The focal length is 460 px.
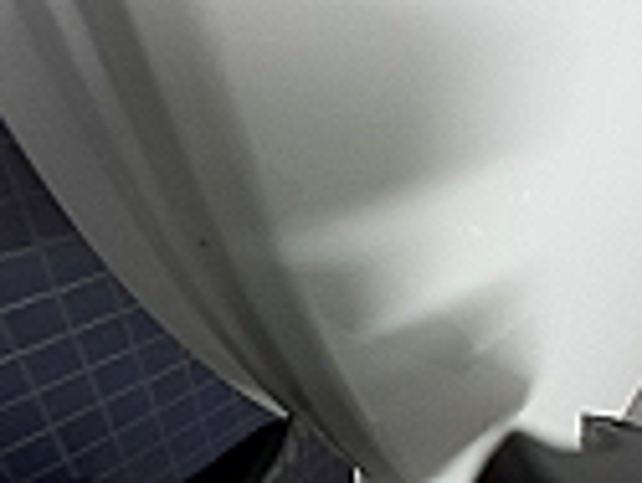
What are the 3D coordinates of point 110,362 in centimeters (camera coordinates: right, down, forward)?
(-23.6, 13.7, 53.5)

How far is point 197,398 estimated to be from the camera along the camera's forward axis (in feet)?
2.03

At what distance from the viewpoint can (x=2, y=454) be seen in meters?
0.49

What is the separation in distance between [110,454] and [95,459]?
0.02 metres

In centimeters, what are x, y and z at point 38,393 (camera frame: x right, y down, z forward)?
(-29.2, 15.8, 49.7)

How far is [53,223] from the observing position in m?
0.47

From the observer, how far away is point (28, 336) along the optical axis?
0.48 meters

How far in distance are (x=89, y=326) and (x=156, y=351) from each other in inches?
3.33

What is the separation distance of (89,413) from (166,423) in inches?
3.88

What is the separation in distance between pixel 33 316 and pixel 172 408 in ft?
0.68

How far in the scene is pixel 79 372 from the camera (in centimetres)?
51.7

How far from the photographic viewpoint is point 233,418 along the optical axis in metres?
0.66

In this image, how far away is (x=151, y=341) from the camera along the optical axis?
0.56 metres

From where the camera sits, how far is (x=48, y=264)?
474 millimetres

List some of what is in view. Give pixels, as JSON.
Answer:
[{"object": "glossy lid", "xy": [449, 192]}]
